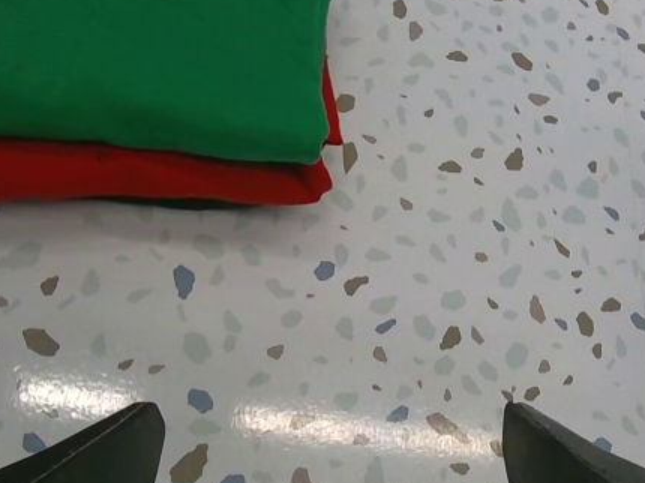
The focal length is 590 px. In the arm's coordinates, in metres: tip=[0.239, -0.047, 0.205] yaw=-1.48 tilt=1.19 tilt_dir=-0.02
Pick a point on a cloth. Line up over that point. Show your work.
Cloth: at (164, 51)
Going straight down, the gripper lands at: (251, 472)
Gap right in the image ~ -0.065 m
Gap up in the image ~ 0.194 m
Image right, in the arm's axes = (cos(yaw), sin(yaw)) = (cos(-1.48), sin(-1.48)) = (0.091, -0.996)
Image up, in the arm's axes = (-sin(yaw), cos(yaw)) = (0.996, 0.091)
Move = gap right * image right + gap up * image up = -0.065 * (0.091, -0.996) + 0.194 * (0.996, 0.091) = (0.187, 0.082) m
Target = tip + move = (0.239, -0.047) + (0.187, 0.082) = (0.426, 0.035) m
Distance to move = sqrt(0.187**2 + 0.082**2) = 0.204 m
Already lined up (within 0.02 m)? 0.204 >= 0.02, so no
